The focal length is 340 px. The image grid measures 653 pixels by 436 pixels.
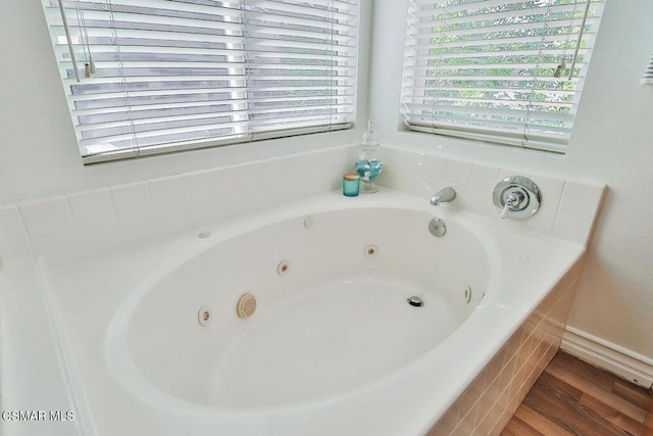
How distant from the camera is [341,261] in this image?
1.69 metres

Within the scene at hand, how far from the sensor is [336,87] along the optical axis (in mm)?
1671

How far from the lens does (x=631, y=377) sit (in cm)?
128

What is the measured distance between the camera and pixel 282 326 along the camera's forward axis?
4.61 feet

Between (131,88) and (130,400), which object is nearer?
(130,400)

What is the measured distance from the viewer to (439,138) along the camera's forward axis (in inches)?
62.7

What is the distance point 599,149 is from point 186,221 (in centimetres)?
147

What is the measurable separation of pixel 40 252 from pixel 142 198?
0.31 m

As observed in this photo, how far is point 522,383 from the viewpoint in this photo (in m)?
1.11

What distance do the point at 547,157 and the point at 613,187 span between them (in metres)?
0.23

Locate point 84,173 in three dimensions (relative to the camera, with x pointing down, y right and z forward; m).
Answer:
(-0.14, -0.74, 1.04)

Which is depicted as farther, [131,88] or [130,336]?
[131,88]

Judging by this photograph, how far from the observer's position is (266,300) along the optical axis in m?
1.46

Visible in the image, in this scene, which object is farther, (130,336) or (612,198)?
(612,198)

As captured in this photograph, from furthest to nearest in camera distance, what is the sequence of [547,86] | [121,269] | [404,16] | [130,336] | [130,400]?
[404,16] → [547,86] → [121,269] → [130,336] → [130,400]

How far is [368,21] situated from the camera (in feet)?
5.47

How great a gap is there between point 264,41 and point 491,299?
3.98 ft

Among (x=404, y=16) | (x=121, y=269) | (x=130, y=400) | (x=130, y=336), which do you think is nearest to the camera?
(x=130, y=400)

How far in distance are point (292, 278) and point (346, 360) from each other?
452 mm

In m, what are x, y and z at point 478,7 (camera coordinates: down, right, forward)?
(-0.81, 0.59, 1.33)

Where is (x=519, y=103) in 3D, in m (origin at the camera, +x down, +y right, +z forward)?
(-0.44, 0.75, 1.33)

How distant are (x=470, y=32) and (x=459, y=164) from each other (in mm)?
528

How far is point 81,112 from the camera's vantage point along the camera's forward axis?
1.00 m
